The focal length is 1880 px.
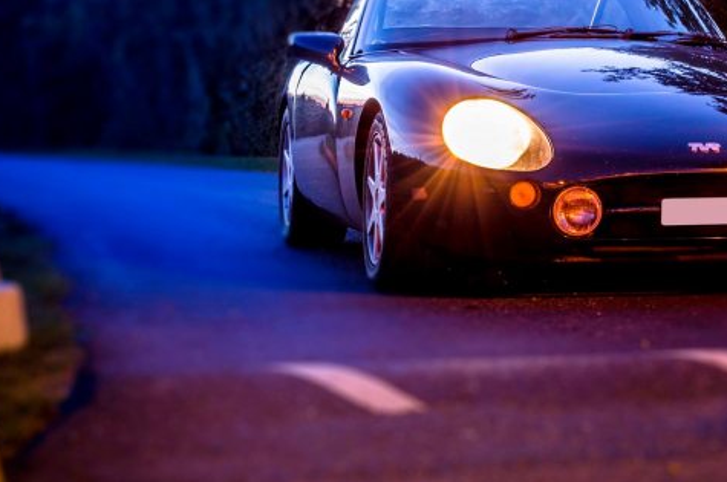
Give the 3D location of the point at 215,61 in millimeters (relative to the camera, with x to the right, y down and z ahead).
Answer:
(-200, -241, 2537)

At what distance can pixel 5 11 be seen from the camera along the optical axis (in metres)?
3.17

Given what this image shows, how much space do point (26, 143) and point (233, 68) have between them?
432 mm

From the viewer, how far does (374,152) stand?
7.20 ft

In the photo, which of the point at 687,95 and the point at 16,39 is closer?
the point at 687,95

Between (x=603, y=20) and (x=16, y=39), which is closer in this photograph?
(x=603, y=20)

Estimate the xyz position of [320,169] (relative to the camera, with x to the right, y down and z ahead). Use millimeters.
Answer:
(-53, -89, 2336)

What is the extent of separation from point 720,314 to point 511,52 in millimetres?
369

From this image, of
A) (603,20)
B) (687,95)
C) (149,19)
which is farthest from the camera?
(149,19)

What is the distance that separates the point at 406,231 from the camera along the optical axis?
2.10m

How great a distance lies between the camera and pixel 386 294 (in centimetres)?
226

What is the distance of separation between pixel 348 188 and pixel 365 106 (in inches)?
4.5

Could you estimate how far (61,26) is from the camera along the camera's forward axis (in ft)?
9.43

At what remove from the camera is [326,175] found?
2326 millimetres

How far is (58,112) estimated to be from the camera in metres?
2.80

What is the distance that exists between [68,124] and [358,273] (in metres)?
0.55

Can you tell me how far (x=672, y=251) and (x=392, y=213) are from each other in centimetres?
35

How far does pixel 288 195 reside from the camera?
2.57 metres

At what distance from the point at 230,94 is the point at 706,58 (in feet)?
2.17

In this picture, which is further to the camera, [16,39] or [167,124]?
[16,39]

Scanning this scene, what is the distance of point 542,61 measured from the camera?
6.58 ft

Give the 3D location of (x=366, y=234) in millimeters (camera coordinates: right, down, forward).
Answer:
(4, -7, 2274)

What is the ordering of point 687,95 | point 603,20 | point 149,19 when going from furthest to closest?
point 149,19 > point 603,20 > point 687,95
